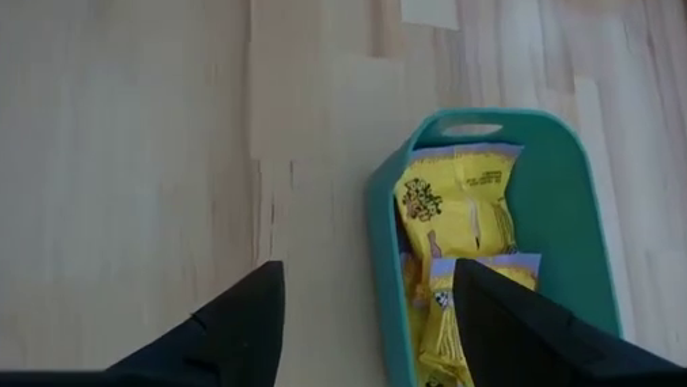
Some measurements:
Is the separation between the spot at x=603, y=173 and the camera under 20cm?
No.
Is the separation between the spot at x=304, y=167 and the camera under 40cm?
Yes.
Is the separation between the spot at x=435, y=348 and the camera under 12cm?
No.
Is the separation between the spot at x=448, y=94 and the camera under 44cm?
Yes.
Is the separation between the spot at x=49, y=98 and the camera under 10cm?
No.
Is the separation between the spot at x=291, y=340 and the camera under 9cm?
No.
